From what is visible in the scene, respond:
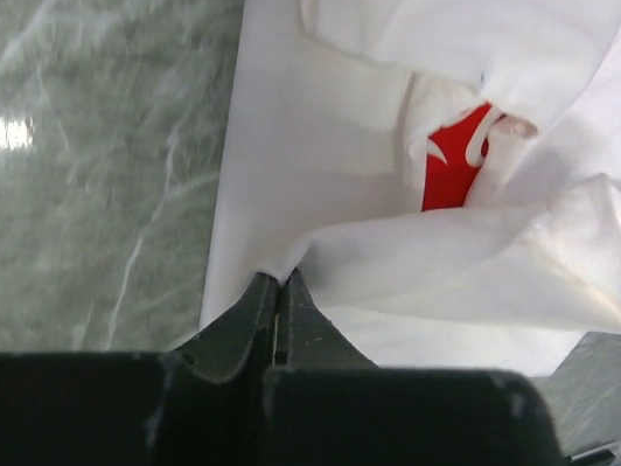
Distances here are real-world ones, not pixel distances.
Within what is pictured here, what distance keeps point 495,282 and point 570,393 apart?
338mm

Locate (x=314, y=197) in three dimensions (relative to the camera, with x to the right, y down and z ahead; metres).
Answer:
(0.002, -0.016, 0.203)

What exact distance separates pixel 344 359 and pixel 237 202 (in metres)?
0.124

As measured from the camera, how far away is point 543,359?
292 millimetres

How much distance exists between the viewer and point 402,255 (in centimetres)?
17.8

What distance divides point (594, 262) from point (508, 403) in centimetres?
19.4

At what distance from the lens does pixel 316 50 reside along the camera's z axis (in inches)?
6.73

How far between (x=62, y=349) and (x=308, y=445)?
207 millimetres

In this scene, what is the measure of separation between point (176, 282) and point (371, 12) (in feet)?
0.449

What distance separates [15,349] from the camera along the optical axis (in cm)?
19.2

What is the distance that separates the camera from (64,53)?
0.141 metres

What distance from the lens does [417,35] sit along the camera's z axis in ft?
0.553

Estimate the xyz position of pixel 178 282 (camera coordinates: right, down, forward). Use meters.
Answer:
(-0.060, 0.022, 0.205)

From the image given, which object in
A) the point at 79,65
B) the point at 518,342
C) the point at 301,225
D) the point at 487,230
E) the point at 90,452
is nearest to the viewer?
the point at 90,452

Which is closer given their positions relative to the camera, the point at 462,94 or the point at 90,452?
the point at 90,452

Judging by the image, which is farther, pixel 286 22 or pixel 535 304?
pixel 535 304

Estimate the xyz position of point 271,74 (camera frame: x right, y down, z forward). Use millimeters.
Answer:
(-15, -60, 170)

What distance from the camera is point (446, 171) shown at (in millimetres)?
224

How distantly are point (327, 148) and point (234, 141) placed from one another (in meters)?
0.040

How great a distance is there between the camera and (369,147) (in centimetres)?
20.0

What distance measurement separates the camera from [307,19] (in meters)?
0.160

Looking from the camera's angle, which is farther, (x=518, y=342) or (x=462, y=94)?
(x=518, y=342)

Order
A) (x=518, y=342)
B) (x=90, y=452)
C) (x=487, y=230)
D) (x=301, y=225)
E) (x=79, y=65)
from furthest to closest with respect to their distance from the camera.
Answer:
(x=518, y=342)
(x=301, y=225)
(x=487, y=230)
(x=79, y=65)
(x=90, y=452)
